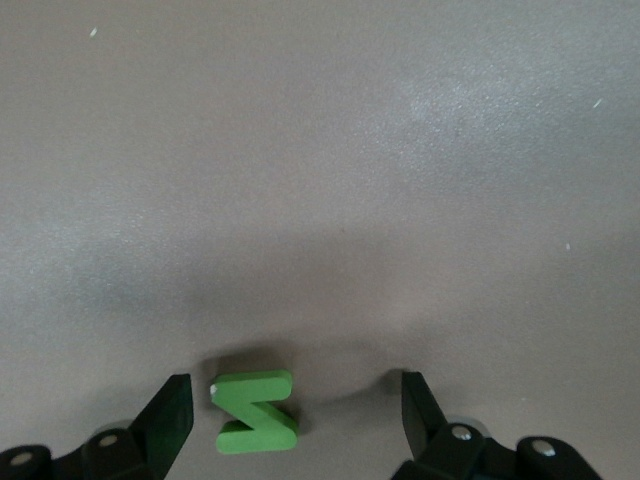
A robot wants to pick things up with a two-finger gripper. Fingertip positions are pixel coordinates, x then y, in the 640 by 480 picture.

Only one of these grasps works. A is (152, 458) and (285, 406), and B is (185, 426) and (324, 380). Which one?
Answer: B

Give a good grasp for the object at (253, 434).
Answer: [[190, 411], [324, 405]]

